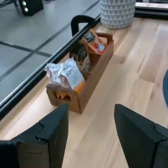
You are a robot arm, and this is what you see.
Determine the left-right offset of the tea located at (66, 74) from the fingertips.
left 4 centimetres

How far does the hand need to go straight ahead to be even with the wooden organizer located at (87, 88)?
21 centimetres

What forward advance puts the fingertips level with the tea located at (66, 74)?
21 centimetres

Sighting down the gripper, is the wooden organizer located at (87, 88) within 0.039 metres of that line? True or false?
false

